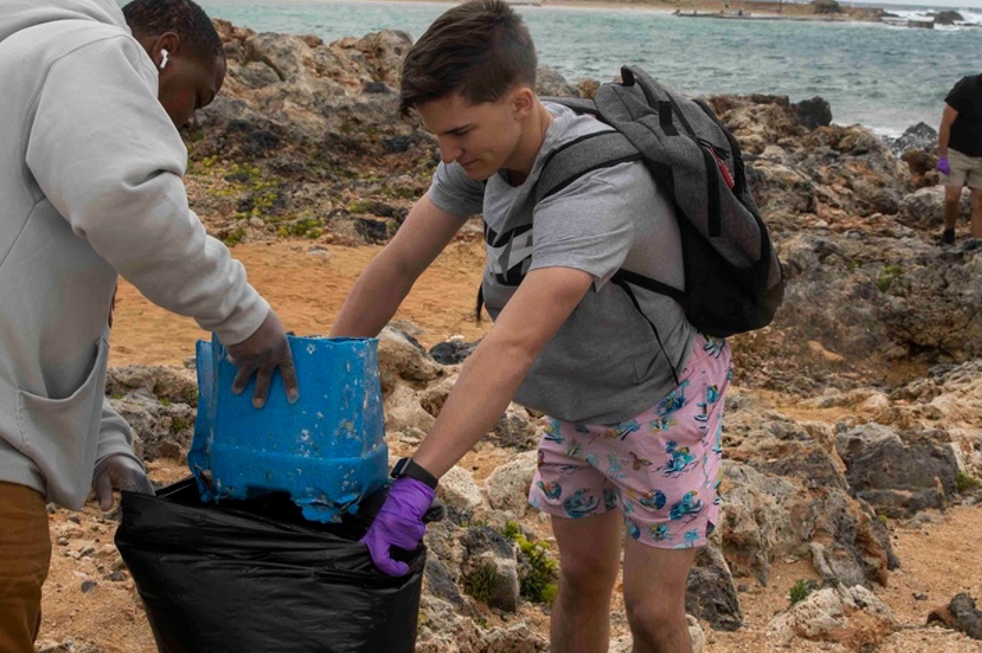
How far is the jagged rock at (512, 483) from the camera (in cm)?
475.4
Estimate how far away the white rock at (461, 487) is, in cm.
444.9
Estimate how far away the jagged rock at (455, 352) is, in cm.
682.6
